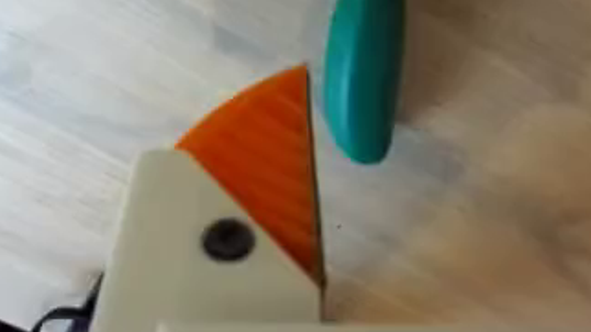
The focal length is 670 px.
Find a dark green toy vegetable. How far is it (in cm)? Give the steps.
Position in the image: (366, 39)
Edges: (325, 56), (400, 64)
Size in pixels = sqrt((400 - 325)^2 + (64 - 56)^2) = 75 px
Real size ≈ 3.0 cm
Distance = focal length * real size / size in pixels = 670 * 3.0 / 75 = 26.8 cm
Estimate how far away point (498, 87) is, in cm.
29.8
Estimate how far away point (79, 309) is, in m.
0.341
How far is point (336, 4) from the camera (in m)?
0.263
